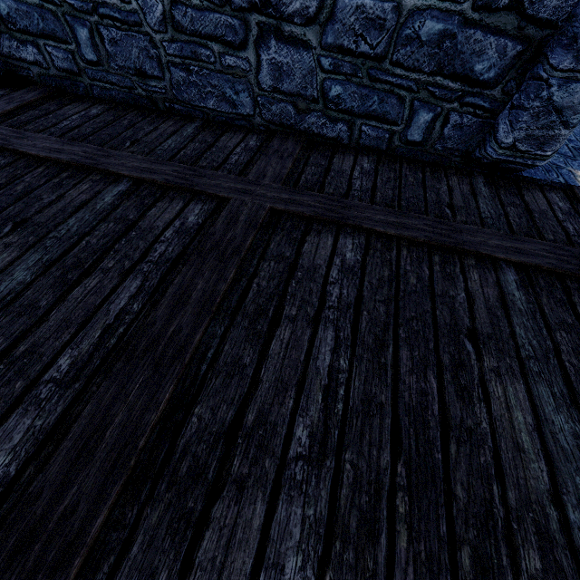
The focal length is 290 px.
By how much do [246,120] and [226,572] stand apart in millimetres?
3590

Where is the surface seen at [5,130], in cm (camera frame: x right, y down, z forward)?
(-265, -149, 271)

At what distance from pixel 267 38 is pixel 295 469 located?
3.33m

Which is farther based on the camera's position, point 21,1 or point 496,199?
point 21,1

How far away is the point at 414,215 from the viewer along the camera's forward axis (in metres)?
2.34

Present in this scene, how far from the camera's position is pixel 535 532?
112cm

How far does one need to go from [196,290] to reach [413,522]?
148cm

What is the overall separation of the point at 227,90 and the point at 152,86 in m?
0.88

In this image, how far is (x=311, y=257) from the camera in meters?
1.99

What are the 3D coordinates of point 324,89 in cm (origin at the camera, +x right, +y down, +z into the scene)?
(34, -193, 279)

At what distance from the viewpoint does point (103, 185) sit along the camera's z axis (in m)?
2.34

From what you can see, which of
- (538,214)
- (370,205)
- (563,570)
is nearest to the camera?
(563,570)

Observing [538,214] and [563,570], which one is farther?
[538,214]

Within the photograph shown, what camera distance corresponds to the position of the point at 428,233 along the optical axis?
2.20 meters

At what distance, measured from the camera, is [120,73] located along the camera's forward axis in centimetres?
316

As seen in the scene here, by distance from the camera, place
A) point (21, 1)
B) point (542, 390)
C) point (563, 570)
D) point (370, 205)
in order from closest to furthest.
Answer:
point (563, 570), point (542, 390), point (370, 205), point (21, 1)

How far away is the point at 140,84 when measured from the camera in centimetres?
319

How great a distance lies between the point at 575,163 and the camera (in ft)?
10.4

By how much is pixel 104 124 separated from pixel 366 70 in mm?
2654

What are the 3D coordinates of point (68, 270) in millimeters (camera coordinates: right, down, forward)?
(-1344, -118, 1759)

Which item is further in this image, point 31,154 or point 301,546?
point 31,154

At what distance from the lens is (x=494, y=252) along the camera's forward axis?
2119mm

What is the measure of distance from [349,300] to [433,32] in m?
2.32
